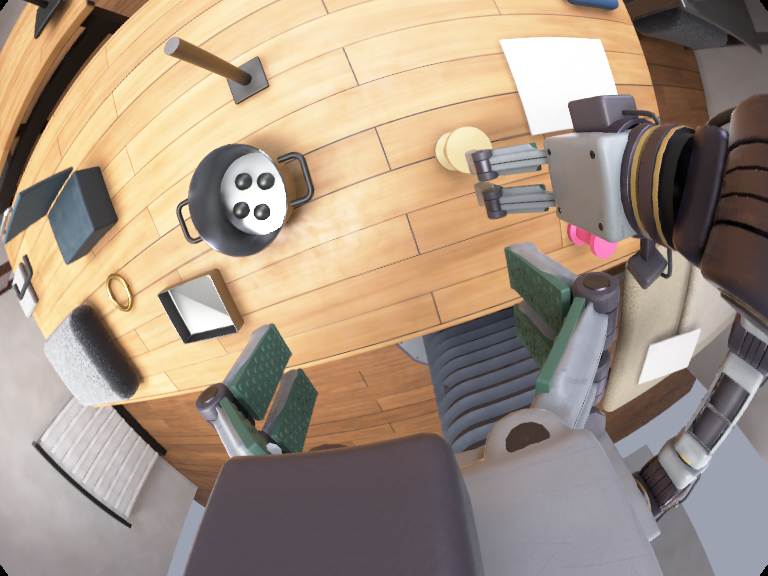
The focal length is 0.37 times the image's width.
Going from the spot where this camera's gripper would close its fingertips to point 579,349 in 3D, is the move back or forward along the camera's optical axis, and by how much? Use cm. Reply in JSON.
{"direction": "back", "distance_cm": 7.8}

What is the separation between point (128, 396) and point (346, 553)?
102.8 centimetres

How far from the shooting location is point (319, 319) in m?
0.57

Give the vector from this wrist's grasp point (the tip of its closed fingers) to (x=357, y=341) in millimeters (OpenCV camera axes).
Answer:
(-64, 93, 463)

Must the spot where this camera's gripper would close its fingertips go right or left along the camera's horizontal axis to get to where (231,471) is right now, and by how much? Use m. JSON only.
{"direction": "left", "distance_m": 0.027}

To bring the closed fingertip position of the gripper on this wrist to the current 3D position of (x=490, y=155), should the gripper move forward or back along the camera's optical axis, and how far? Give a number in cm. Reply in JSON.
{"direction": "forward", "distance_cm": 4.3}

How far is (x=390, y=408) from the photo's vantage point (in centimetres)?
173.5

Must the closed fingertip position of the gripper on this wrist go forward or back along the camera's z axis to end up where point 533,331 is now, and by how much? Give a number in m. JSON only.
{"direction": "back", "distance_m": 0.026}

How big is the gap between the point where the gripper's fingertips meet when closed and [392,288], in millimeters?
411

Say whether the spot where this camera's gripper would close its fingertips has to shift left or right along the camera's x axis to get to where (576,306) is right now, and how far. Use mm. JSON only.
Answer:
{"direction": "right", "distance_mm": 46}

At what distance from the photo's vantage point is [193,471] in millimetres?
2377

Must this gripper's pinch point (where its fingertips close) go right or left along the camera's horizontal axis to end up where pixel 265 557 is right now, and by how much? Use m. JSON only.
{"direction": "left", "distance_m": 0.019}

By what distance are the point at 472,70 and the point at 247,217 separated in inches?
18.87

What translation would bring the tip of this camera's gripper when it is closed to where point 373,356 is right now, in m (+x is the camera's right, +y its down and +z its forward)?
(-0.065, 0.357, 1.408)

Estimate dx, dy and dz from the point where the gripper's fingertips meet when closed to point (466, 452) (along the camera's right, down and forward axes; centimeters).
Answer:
(0.8, 1.1, -8.7)

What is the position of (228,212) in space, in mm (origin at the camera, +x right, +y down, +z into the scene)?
(-291, -141, 467)

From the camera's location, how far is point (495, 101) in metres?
0.39

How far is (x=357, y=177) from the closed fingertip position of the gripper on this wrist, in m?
0.39

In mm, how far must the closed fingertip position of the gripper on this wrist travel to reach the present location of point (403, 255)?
391

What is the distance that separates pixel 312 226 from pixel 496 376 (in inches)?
17.99
